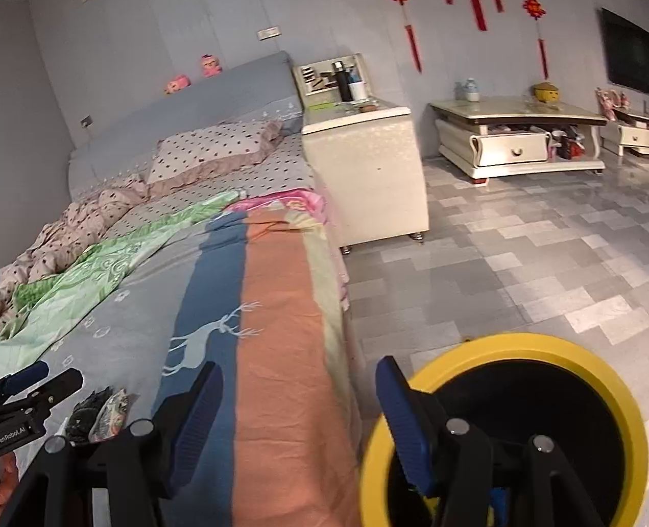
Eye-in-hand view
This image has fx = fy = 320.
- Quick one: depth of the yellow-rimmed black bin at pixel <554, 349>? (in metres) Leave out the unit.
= 0.25
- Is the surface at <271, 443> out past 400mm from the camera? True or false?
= False
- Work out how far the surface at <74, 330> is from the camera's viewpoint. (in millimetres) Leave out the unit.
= 583
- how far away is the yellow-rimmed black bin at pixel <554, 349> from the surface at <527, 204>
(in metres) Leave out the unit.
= 1.62
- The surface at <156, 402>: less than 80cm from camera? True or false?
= True
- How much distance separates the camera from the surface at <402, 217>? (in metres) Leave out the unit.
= 1.35
